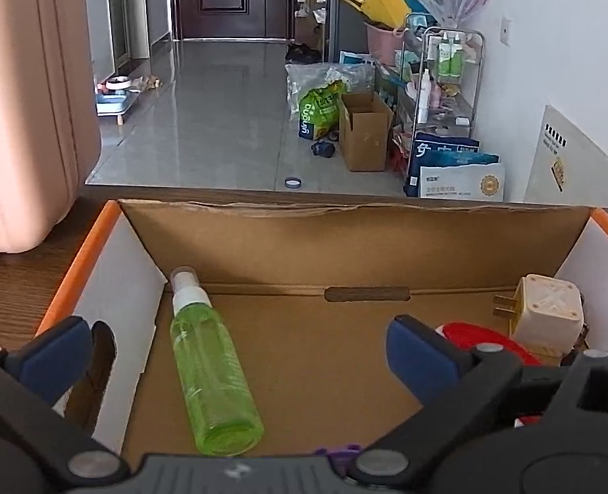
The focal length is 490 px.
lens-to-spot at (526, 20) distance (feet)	4.4
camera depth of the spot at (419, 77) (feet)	5.8
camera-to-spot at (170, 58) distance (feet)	12.1
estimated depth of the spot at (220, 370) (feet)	0.8
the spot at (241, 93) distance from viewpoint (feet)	9.9
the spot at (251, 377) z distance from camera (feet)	0.9
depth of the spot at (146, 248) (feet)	1.0
